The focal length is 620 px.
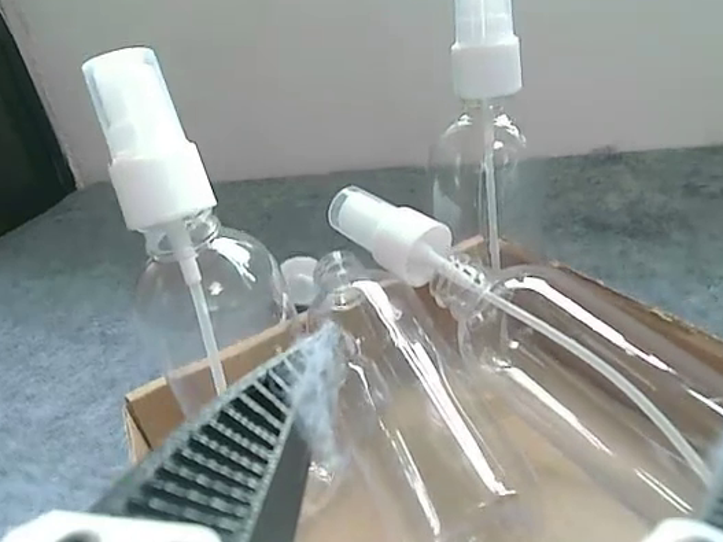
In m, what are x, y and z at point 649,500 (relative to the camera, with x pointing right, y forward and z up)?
(0.078, 0.173, -0.062)

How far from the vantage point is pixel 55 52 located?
1.638ft

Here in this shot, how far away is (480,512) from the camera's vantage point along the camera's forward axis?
189mm

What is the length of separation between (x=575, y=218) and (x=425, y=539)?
200 millimetres

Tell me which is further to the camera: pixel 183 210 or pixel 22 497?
pixel 22 497

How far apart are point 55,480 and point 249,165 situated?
0.307 meters

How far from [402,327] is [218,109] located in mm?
335

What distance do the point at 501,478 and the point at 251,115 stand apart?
1.168 feet

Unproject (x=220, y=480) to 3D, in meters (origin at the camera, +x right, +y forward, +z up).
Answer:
(-0.021, 0.091, -0.031)

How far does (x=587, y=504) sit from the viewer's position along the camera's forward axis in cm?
18.5

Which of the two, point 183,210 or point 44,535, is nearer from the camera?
point 44,535

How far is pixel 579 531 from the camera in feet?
0.585

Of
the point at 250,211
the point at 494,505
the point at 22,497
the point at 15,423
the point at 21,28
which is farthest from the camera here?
the point at 21,28

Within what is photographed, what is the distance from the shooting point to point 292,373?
0.114 metres

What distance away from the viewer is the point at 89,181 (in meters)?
0.568

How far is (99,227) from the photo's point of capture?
47.4 cm

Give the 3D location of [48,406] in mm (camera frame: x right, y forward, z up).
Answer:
(-143, 284, -62)

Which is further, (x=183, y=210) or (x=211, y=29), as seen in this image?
(x=211, y=29)

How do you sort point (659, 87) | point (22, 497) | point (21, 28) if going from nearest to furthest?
1. point (22, 497)
2. point (659, 87)
3. point (21, 28)

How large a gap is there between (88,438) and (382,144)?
0.930 ft

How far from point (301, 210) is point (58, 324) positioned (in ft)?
0.531

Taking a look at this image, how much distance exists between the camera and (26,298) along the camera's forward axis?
0.389m

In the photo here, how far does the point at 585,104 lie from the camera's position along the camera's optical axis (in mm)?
394
